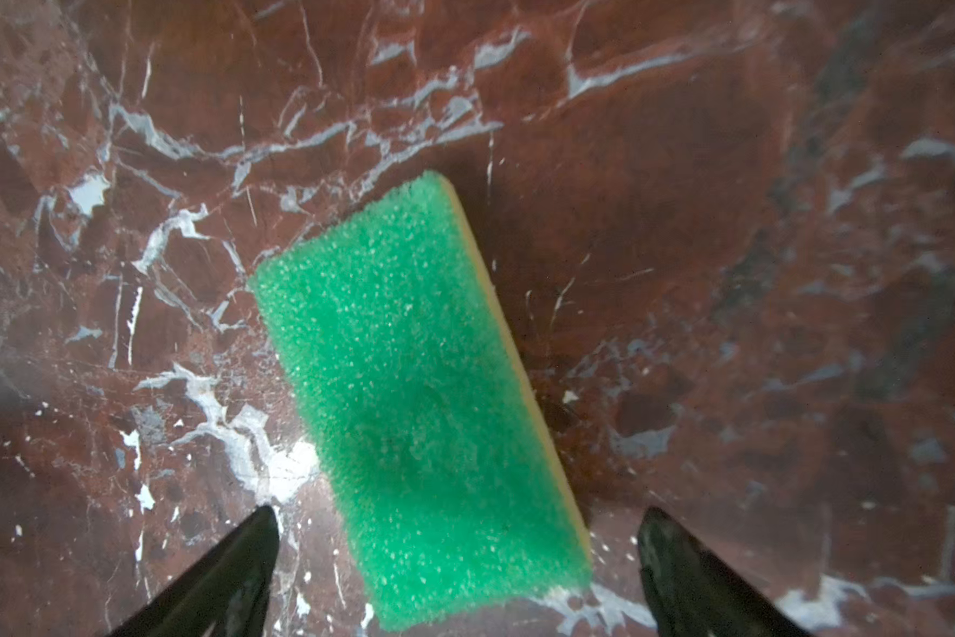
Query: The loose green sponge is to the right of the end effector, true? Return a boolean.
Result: false
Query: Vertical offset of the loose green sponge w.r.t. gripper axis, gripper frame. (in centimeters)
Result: up: 2.1 centimetres
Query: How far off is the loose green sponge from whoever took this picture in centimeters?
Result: 10.7 centimetres
